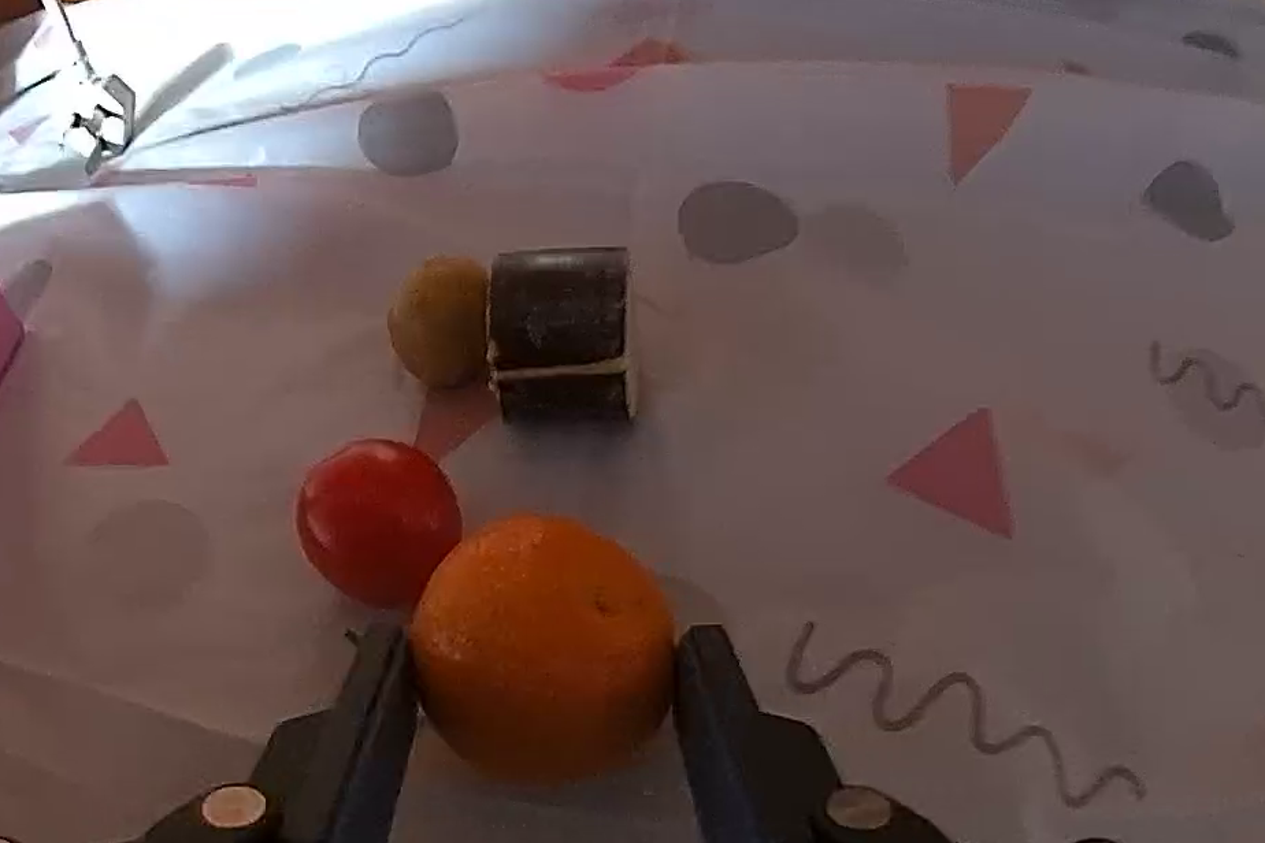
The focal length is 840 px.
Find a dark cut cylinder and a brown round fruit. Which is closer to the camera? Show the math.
Dark cut cylinder: at (557, 311), depth ≈ 15.2 cm
Brown round fruit: at (436, 323), depth ≈ 17.4 cm
Comparison: 15.2 < 17.4
Answer: dark cut cylinder
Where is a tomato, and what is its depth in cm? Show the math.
Position in the image: (374, 508)
Edge pixels: (331, 583), (420, 452)
Apparent size = √((420 - 331)² + (583 - 452)²) = 158 px
Real size ≈ 2.8 cm
Depth = focal length · real size / apparent size = 840 · 2.8 / 158 = 14.9 cm
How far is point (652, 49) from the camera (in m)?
0.271
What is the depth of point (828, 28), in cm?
25.9
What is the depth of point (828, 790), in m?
0.081
